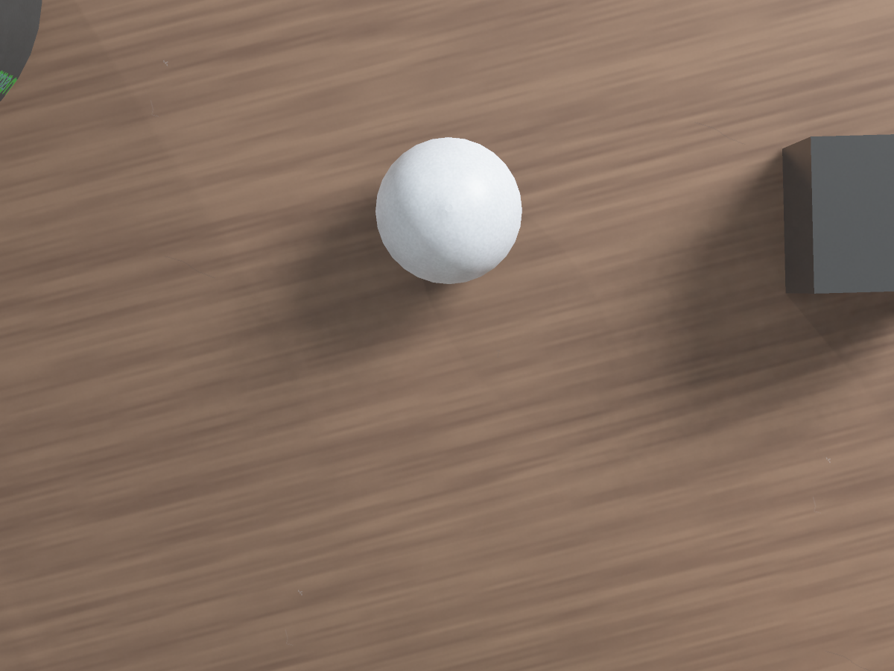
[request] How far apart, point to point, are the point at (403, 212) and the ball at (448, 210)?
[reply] 1.3 centimeters
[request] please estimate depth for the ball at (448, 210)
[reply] 48.4 centimeters
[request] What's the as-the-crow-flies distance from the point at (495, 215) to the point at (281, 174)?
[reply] 7.1 centimeters
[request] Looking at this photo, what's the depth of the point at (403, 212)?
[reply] 48.8 centimeters
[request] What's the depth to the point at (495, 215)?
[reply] 48.8 centimeters
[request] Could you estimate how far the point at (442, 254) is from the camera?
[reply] 48.8 centimeters
